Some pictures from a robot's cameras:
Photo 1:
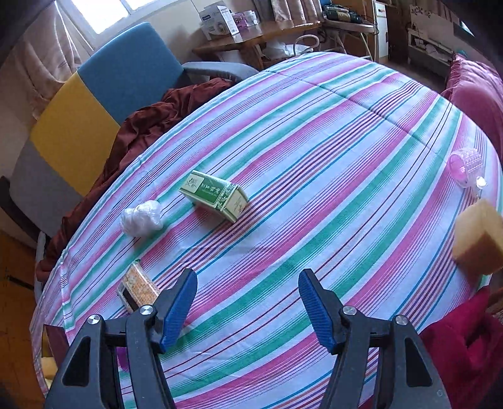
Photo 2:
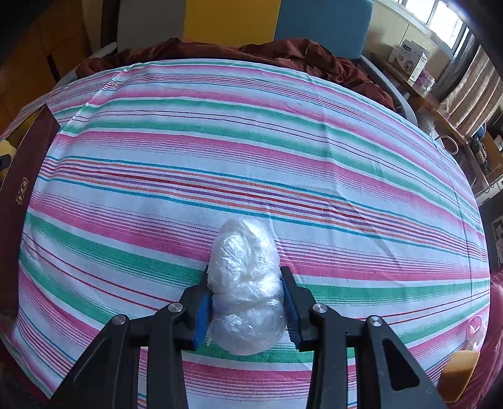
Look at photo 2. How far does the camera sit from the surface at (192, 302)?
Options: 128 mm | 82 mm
82 mm
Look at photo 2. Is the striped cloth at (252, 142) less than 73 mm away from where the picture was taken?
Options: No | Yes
No
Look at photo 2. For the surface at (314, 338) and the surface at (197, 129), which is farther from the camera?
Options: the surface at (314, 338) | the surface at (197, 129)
the surface at (197, 129)
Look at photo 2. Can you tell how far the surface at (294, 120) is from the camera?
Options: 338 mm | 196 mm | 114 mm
196 mm
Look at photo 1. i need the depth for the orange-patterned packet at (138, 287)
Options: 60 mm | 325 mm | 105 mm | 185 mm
185 mm
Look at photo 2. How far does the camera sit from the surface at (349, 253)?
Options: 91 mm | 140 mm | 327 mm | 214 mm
140 mm
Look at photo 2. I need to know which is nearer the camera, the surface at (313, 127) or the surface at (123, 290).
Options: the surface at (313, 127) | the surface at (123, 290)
the surface at (123, 290)
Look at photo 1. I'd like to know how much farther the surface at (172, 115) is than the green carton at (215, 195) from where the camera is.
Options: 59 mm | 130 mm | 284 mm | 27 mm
284 mm
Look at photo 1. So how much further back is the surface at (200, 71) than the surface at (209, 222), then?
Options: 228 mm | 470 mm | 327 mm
327 mm
